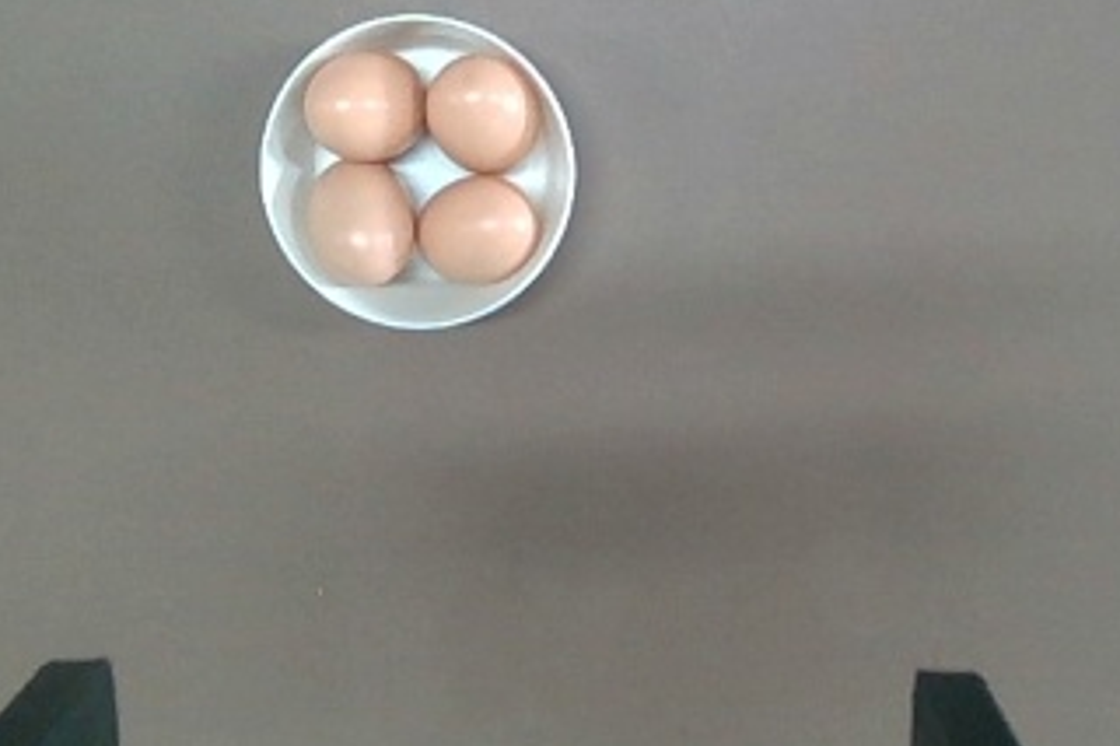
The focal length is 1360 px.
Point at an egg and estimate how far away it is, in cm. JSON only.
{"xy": [365, 96], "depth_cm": 50.4}
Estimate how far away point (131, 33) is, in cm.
55.1
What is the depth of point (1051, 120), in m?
0.553
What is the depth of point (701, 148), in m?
0.555
